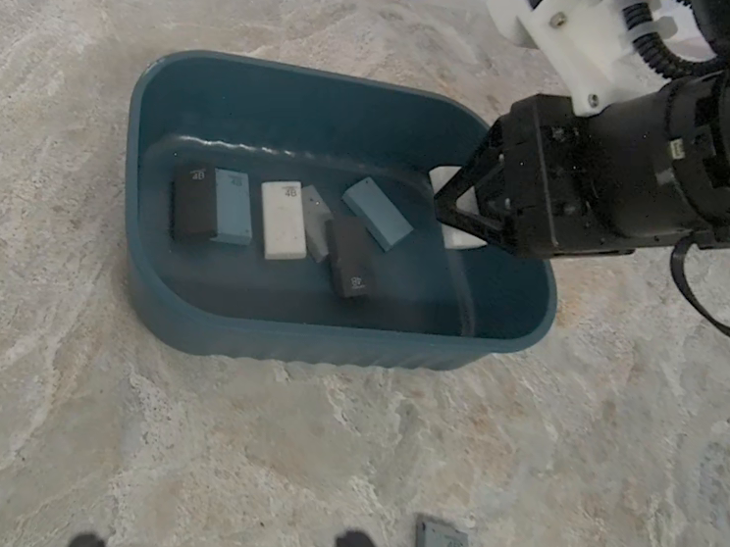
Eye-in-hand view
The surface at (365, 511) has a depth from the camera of 14.3 inches.
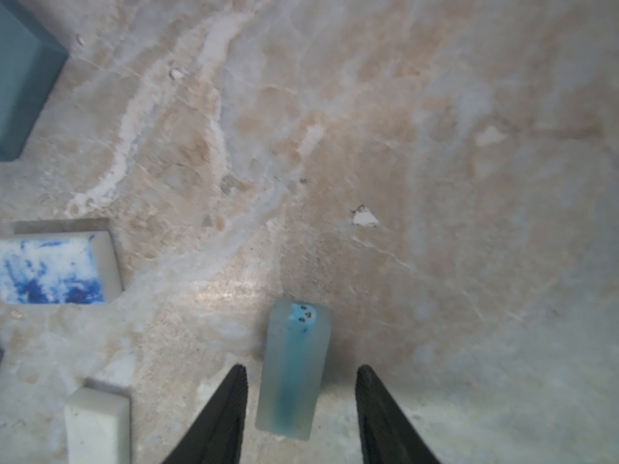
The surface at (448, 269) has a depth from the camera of 3.6 inches.
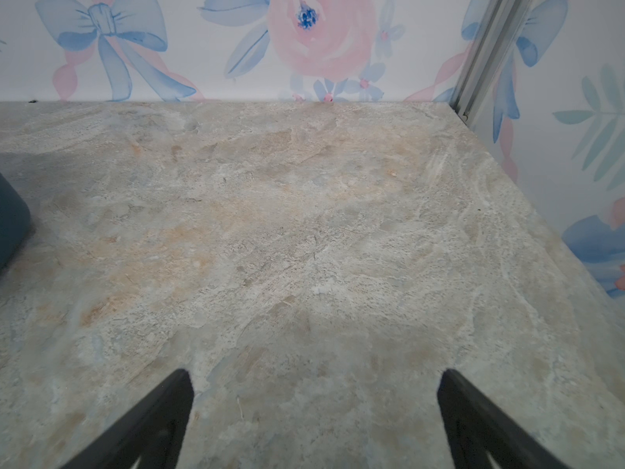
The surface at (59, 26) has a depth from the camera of 13.0 inches.
